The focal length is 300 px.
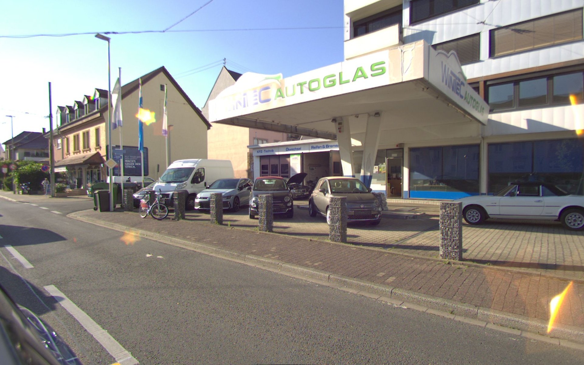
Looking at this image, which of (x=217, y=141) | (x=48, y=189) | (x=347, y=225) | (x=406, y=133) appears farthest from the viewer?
(x=217, y=141)

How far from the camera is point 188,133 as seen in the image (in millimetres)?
34861

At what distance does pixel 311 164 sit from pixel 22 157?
208 ft

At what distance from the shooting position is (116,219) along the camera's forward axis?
11831 millimetres

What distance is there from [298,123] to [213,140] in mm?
34781

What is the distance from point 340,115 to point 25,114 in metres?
25.6

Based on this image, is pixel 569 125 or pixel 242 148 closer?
pixel 569 125

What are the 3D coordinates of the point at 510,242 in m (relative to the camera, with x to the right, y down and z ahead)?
(4.81, 1.28, 6.56)

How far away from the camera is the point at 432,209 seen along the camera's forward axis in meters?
13.4

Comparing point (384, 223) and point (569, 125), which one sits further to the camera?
point (569, 125)

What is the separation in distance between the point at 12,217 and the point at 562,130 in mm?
23725

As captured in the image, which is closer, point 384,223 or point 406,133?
point 384,223

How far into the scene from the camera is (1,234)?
901 cm

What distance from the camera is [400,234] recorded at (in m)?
7.74

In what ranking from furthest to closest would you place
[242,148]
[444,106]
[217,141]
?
[217,141], [242,148], [444,106]

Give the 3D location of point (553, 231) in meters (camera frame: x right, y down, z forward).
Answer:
(6.83, 1.26, 7.79)

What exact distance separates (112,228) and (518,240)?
467 inches

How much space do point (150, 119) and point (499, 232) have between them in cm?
3166

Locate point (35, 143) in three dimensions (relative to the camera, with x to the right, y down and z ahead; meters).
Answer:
(-51.07, -7.48, 61.41)

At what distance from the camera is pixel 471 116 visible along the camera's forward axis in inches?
460

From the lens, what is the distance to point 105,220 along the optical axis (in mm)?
11594

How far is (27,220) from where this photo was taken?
12573 millimetres

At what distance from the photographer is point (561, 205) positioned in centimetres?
801
